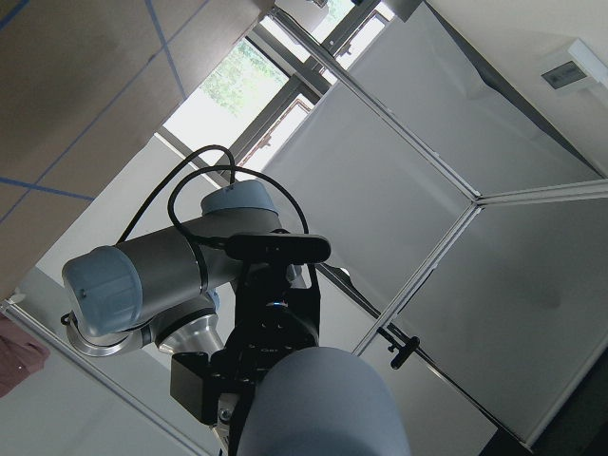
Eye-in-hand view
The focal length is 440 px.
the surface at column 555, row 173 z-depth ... 2.8 metres.
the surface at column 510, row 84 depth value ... 2.7 metres.
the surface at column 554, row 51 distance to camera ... 2.3 metres.
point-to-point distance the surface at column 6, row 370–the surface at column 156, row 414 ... 1.6 metres.
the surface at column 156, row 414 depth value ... 1.2 metres.
